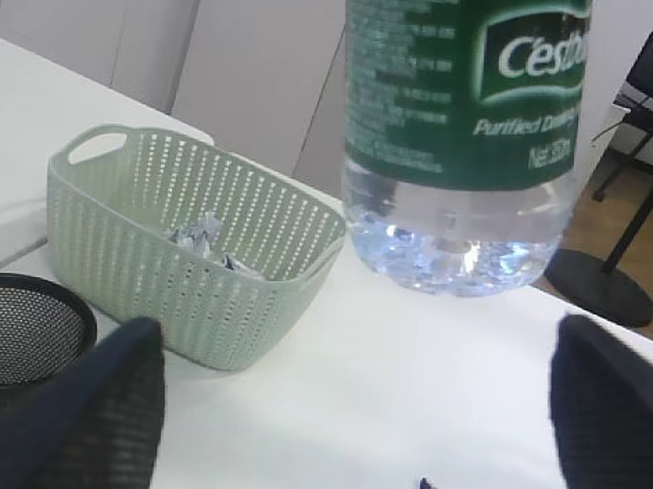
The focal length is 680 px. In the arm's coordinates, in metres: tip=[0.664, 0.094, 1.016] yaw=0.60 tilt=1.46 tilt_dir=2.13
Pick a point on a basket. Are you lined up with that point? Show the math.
Basket: at (239, 329)
Spot straight below the gripper: below the picture
Offset right in the picture ≈ -0.003 m
Offset up in the picture ≈ 0.287 m
Picture right, in the arm's axes = (cos(yaw), sin(yaw)) = (cos(0.60), sin(0.60)) = (0.825, 0.565)
Picture up, in the arm's axes = (-sin(yaw), cos(yaw)) = (-0.565, 0.825)
Move = offset right × picture right + offset up × picture up = -0.003 × (0.825, 0.565) + 0.287 × (-0.565, 0.825) = (-0.165, 0.235) m
Goal = tip + move = (0.664, 0.094) + (-0.165, 0.235) = (0.499, 0.329) m
Distance to move = √((-0.165)² + 0.235²) = 0.287 m
Lined up (within 0.02 m)? 0.287 ≥ 0.02, so no
